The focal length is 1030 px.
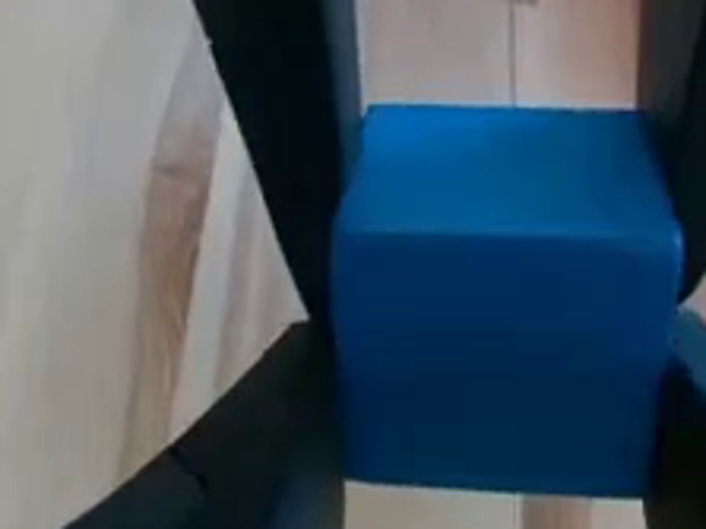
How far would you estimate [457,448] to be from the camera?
9.8 cm

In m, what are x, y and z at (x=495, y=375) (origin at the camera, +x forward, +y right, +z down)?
(0.094, 0.013, 0.010)

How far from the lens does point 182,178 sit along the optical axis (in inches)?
10.65

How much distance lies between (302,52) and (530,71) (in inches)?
8.95

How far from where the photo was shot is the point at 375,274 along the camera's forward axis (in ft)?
0.295

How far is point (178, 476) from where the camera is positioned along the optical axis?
0.073m

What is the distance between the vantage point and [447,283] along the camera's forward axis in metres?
0.090

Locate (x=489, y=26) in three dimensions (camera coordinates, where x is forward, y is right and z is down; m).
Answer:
(0.301, 0.041, -0.071)

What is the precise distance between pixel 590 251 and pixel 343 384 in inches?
1.02

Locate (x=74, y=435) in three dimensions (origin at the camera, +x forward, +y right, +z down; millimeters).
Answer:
(247, -65, 40)

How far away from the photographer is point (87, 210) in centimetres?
26.4

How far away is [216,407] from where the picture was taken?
0.281 ft

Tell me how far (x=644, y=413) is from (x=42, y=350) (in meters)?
0.189

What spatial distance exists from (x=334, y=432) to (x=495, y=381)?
0.050 ft

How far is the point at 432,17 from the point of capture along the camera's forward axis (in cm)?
29.8

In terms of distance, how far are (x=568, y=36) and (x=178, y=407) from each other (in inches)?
6.16

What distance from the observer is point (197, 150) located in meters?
0.274
